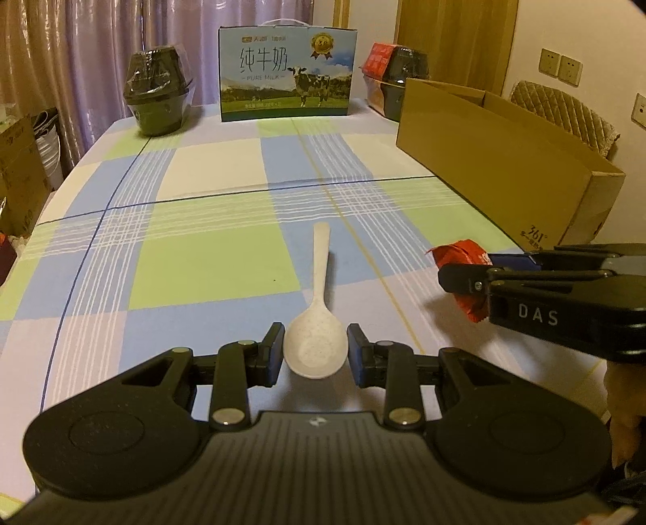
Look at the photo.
- I want to know how far pixel (383, 309) is from the camera.
- It's about 232 millimetres away.
- I want to know how far pixel (84, 277) is from the camera.
- It's about 229 millimetres away.
- I want to know how far pixel (315, 177) is from the camera.
- It's about 388 millimetres away.
